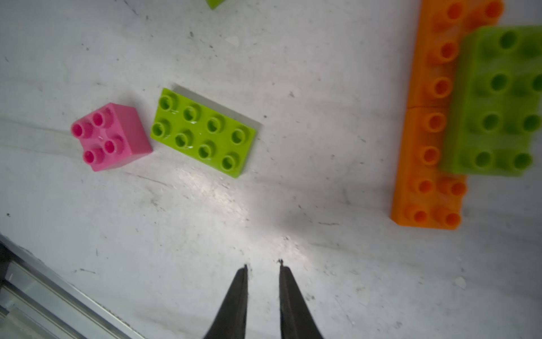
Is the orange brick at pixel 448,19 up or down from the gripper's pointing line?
Up
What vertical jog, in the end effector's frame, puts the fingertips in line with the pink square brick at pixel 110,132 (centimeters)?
5.5 cm up
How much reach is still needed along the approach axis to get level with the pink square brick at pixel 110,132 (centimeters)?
5.0 cm
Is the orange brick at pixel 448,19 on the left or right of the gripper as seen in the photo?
Right
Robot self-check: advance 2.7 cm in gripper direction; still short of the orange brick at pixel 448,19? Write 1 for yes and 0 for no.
1
